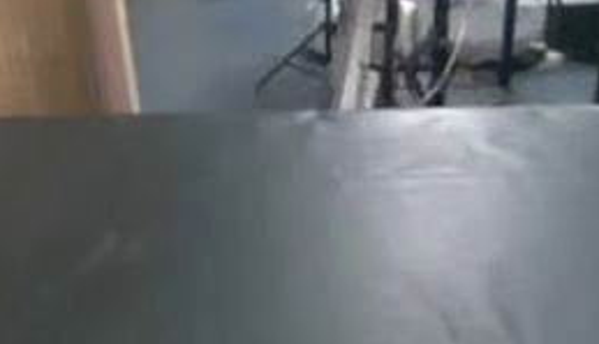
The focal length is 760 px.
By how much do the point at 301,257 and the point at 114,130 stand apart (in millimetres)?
269

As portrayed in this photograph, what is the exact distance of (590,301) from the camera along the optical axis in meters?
0.375

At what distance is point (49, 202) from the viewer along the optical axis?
50.0 cm

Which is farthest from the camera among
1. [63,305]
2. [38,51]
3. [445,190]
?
[38,51]

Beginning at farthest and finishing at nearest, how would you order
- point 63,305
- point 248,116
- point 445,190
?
point 248,116
point 445,190
point 63,305

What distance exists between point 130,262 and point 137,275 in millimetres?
19

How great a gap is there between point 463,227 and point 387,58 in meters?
1.912

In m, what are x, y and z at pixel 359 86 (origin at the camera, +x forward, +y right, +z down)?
(2.657, 0.196, -0.286)

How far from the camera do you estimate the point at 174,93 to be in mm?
3567

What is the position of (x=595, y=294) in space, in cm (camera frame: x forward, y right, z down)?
(38.0, 14.2, 6.0)

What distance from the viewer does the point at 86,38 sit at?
2052 millimetres

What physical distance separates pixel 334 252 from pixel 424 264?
4.9 centimetres

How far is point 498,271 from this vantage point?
1.321 ft

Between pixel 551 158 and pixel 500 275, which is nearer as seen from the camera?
pixel 500 275

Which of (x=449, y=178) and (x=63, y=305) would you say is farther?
(x=449, y=178)

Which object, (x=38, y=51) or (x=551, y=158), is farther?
(x=38, y=51)

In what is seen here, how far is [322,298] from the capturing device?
0.383 m

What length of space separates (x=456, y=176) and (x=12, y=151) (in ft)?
1.117

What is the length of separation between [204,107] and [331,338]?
120.82 inches

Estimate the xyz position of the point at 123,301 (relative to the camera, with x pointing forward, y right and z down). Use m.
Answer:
(0.385, -0.092, 0.067)

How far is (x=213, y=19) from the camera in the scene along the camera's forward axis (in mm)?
4924

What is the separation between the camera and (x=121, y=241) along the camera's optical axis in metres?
0.445

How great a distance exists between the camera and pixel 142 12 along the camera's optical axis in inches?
209.46
